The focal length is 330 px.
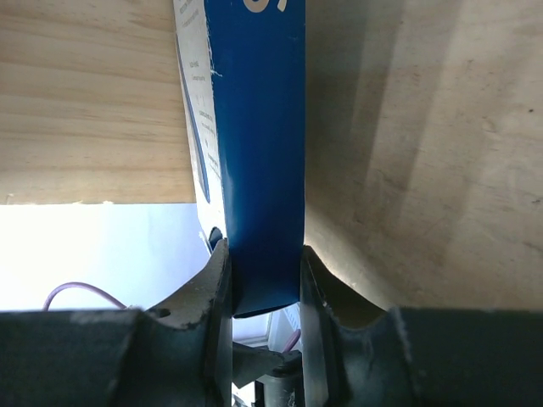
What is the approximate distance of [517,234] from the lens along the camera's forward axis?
0.076 m

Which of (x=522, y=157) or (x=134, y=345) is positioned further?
(x=522, y=157)

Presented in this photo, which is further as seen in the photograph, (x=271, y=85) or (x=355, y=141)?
(x=355, y=141)

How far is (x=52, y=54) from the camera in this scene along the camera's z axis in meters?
0.174

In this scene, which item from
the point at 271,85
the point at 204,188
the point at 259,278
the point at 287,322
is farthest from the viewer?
the point at 287,322

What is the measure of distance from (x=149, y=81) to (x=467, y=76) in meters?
0.166

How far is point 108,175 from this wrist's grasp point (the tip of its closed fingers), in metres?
0.123

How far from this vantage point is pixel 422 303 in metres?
0.104

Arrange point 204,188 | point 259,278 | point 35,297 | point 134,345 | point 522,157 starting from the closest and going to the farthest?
point 134,345 → point 522,157 → point 259,278 → point 204,188 → point 35,297

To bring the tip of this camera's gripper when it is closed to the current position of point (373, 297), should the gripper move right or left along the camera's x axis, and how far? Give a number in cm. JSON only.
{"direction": "right", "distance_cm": 4.0}

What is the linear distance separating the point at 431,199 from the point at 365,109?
4.8 cm

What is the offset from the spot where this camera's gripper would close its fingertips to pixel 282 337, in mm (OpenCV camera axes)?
(21, 288, 629)

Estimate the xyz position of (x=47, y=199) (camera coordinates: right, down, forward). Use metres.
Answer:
(-0.138, -0.005, 0.199)

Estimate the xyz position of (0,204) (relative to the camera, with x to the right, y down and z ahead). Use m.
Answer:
(-0.161, -0.001, 0.192)

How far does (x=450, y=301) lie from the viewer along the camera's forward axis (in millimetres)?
94

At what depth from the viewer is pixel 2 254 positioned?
22.66 inches

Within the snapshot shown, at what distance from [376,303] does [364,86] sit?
8.4 cm

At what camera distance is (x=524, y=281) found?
7.4 cm

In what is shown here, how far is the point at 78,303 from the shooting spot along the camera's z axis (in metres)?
0.665

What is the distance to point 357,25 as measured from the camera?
131 millimetres

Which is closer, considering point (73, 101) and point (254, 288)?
point (254, 288)

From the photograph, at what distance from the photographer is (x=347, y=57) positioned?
13.9 cm

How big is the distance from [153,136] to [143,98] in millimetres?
22

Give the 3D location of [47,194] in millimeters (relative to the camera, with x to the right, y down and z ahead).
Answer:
(-137, -8, 198)

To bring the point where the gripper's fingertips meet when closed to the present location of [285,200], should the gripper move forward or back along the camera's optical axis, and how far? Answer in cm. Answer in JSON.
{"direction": "back", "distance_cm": 3.0}

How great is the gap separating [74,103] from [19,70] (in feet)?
0.094
